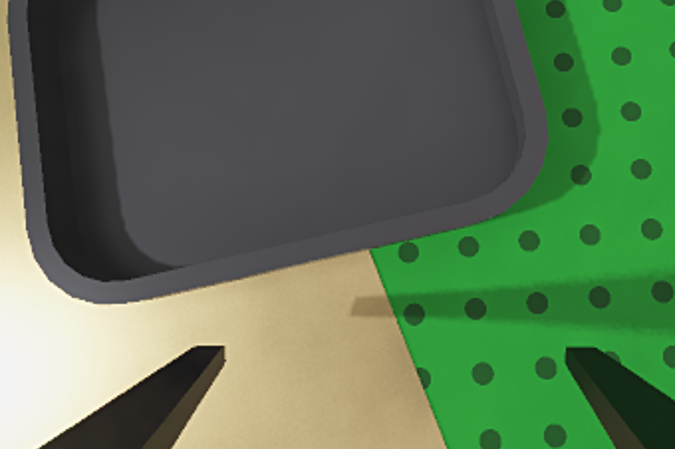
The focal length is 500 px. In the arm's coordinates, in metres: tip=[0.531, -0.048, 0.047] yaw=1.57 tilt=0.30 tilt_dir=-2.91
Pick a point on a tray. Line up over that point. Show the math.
Tray: at (269, 78)
Where the gripper would land: (402, 337)
Offset right in the image ≈ -0.043 m
Offset up in the image ≈ 0.079 m
Image right, in the arm's axes = (cos(yaw), sin(yaw)) = (cos(1.57), sin(1.57)) = (0.001, 1.000)
Image up, in the arm's axes = (-sin(yaw), cos(yaw)) = (-1.000, 0.001)
Move = offset right · image right + offset up · image up = -0.043 · (0.001, 1.000) + 0.079 · (-1.000, 0.001) = (-0.079, -0.043) m
Goal = tip + move = (0.531, -0.048) + (-0.079, -0.043) = (0.452, -0.091) m
Distance to move = √((-0.079)² + (-0.043)²) = 0.090 m
Lined up before moving (within 0.02 m)? 0.090 ≥ 0.02, so no
